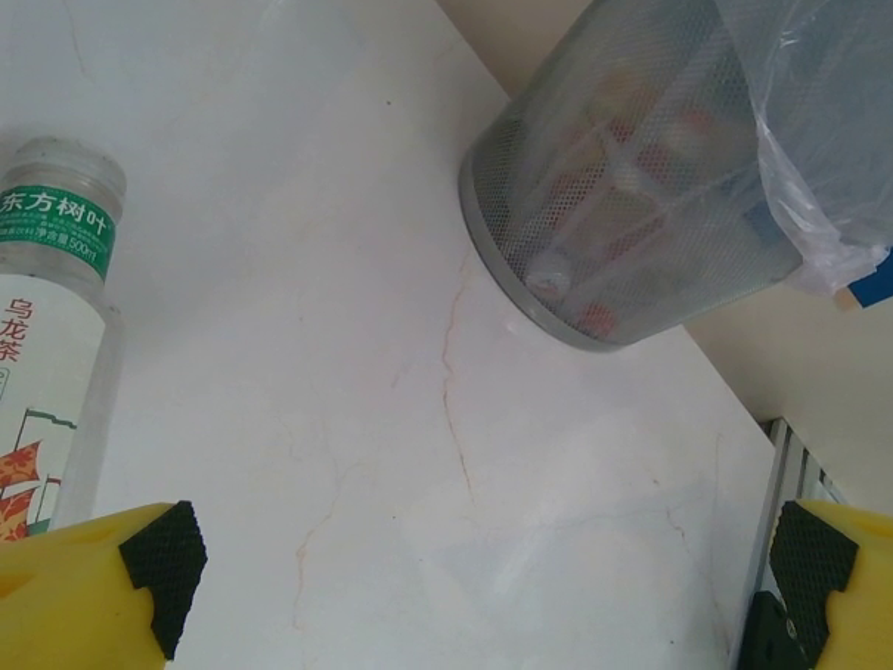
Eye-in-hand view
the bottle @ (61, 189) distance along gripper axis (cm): 14.3
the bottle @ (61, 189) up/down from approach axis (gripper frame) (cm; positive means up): 2.1
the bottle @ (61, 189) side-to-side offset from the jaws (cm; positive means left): 15.6
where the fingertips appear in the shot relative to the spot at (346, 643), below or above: above
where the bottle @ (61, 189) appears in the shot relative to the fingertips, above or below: above
